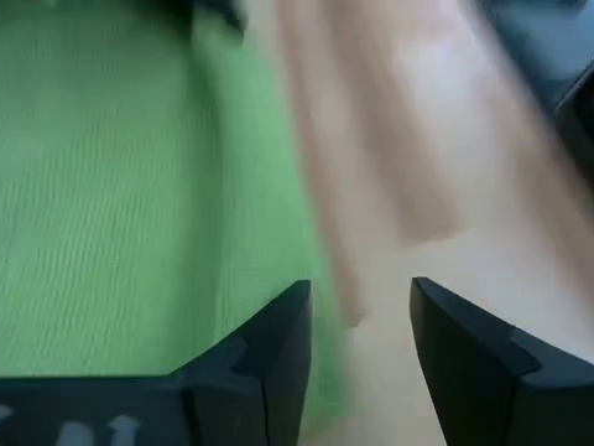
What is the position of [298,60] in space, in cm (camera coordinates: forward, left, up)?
(21.6, -0.1, 8.8)

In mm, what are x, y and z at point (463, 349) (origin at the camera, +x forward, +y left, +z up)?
(71, -30, -23)

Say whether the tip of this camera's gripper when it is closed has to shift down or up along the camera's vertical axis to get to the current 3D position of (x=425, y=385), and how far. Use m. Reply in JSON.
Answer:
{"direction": "down", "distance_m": 0.033}

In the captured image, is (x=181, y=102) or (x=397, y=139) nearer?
(x=181, y=102)

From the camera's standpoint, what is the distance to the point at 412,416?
0.404 ft

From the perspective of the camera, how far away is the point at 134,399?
1.40 inches

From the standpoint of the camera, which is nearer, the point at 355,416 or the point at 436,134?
the point at 355,416

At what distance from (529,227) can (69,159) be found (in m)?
0.175

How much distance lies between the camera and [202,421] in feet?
0.120

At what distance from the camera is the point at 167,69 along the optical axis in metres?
0.159

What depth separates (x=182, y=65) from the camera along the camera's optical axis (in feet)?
0.525

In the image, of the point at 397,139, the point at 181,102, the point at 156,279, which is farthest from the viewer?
the point at 397,139

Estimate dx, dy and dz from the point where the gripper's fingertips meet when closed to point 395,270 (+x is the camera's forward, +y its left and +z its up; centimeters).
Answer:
(4.2, -2.1, 0.2)

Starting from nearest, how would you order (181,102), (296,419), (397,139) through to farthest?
(296,419) → (181,102) → (397,139)

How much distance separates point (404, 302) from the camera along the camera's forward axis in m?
0.143

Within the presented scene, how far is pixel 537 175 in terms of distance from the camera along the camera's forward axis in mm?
175

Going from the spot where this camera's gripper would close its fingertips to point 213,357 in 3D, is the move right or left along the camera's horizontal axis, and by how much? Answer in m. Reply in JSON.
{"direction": "left", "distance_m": 0.030}

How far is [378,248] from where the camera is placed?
0.155 meters

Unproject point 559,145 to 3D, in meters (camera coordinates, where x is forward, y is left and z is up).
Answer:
(0.184, -0.126, 0.037)

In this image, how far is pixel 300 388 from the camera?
84 mm

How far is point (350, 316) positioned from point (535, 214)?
9.3cm

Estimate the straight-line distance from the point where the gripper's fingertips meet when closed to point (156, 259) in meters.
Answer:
0.062

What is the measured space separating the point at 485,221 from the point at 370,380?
8.3 centimetres

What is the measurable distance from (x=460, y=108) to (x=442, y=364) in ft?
0.509

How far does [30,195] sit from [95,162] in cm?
2.2

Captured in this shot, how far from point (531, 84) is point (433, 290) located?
0.562 ft
